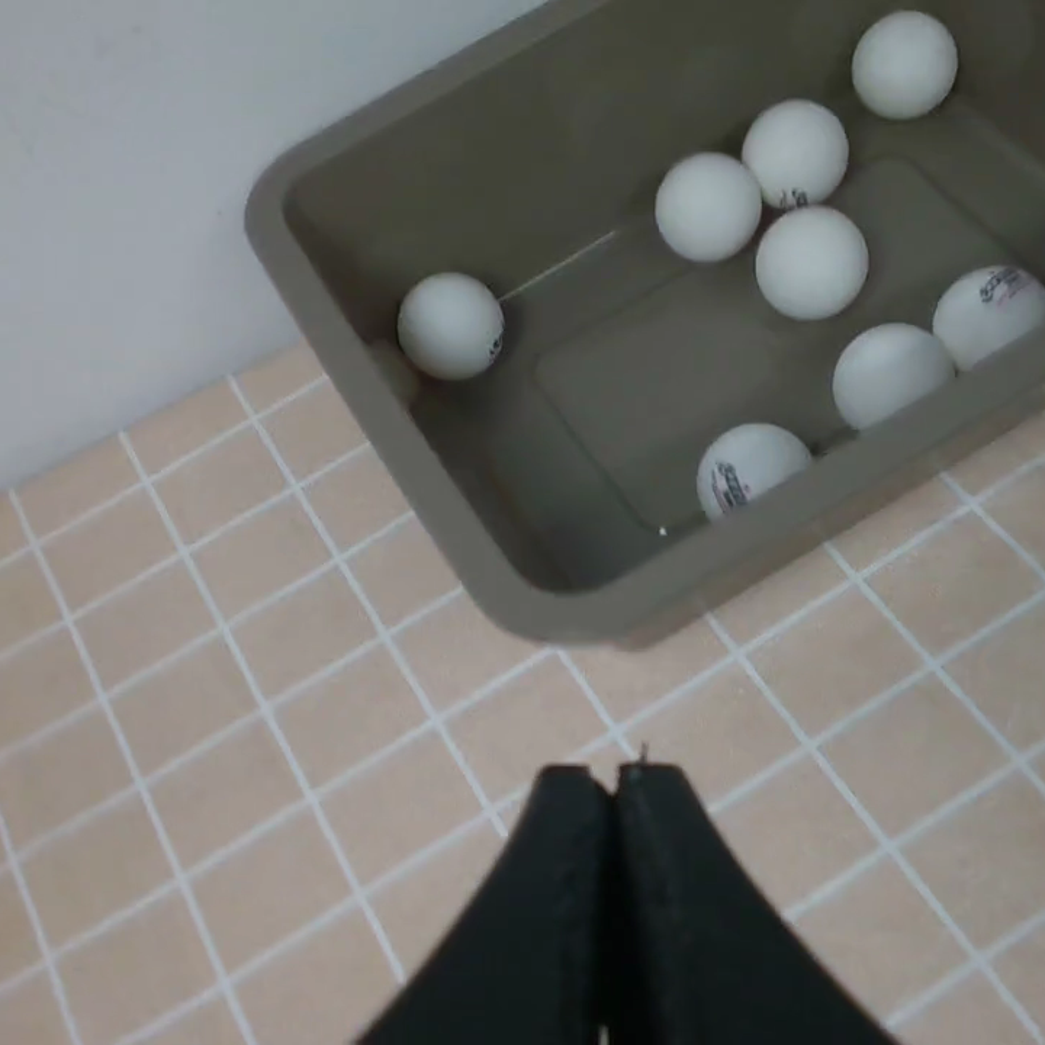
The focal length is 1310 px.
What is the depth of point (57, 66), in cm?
40.5
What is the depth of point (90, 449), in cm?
51.6
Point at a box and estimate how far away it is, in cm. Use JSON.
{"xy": [549, 601], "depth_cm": 34.3}
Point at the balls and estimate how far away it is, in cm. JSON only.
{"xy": [810, 263], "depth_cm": 46.4}
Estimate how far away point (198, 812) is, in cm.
42.8
